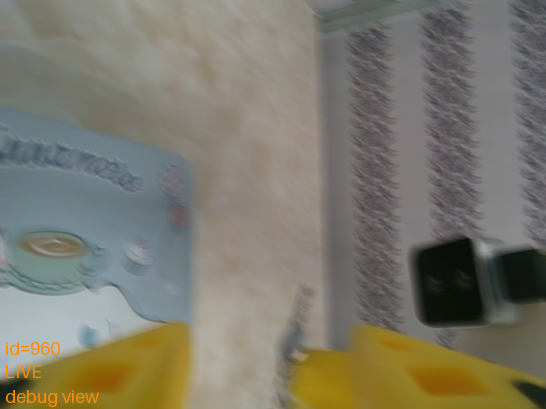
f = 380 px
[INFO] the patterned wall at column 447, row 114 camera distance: 0.651 metres
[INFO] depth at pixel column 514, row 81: 0.609 metres
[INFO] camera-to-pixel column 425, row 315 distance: 0.187 metres
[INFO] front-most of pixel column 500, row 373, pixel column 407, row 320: Pixel column 500, row 373
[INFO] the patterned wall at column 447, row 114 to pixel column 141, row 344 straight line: 0.686 metres
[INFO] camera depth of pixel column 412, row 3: 0.671 metres
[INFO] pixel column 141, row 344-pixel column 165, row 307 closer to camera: Pixel column 141, row 344
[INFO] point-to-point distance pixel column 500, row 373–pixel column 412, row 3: 0.747 metres
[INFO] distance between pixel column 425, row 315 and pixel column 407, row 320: 0.521 metres
